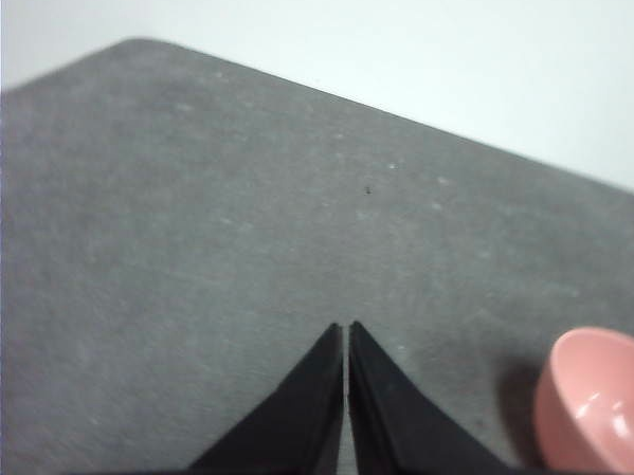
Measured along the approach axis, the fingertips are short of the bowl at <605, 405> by 5.3 in.
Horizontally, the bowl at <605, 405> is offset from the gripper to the right.
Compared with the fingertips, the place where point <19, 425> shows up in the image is lower.
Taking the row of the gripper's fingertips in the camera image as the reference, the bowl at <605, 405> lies below it.
